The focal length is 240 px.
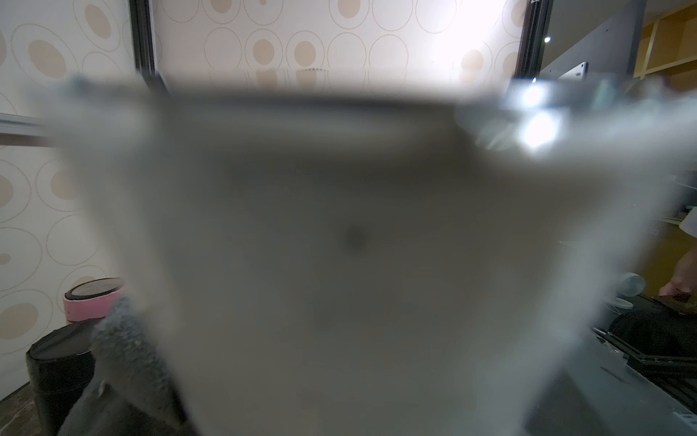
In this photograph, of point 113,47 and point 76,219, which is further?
point 113,47

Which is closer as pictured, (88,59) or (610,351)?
(88,59)

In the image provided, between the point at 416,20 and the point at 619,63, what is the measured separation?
0.440 m

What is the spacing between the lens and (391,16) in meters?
0.625

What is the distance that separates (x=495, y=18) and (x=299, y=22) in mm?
503

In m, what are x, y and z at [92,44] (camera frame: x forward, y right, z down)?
(0.541, -0.564, -0.360)

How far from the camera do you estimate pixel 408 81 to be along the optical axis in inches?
26.25

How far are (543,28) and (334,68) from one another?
528 millimetres

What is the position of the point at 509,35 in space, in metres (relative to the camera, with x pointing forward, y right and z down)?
(0.625, 0.422, -0.439)

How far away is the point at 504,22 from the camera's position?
61.9cm

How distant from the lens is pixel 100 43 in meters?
0.558

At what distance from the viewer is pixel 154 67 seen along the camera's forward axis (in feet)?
2.204

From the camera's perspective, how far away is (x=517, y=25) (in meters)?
0.619

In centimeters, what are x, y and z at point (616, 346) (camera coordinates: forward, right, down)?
(61.5, 68.7, 30.5)

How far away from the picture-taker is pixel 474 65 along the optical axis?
0.643 meters

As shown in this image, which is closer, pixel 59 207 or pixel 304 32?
pixel 59 207

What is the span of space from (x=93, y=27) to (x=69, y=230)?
425 mm

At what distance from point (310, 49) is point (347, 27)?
0.352 feet

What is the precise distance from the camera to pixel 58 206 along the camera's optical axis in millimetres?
497

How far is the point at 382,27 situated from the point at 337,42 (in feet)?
0.405

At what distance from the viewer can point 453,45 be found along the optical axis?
0.634m
